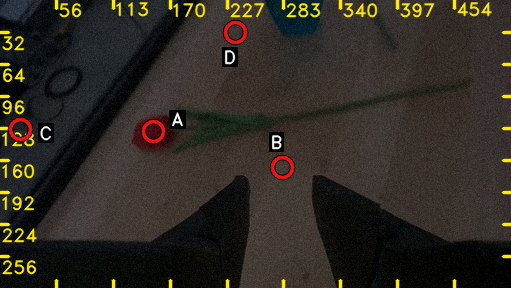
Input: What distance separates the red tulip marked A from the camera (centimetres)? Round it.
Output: 26
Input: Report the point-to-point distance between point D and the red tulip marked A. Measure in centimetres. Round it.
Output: 17
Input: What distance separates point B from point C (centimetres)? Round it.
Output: 209
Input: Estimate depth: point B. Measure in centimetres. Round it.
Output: 23
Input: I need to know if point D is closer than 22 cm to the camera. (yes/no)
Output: no
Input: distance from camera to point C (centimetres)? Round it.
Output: 164
